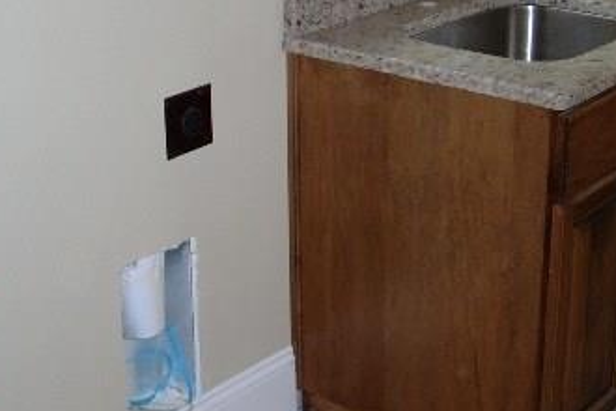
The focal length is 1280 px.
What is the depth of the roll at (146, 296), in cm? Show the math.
Edge pixels: (142, 257), (144, 340)
Physical size ≈ 16.1 cm
Size in the image = √((144 - 142)² + (340 - 257)²) = 83 px
Depth = focal length · physical size / size in the image = 1280 · 16.1 / 83 = 248.3 cm
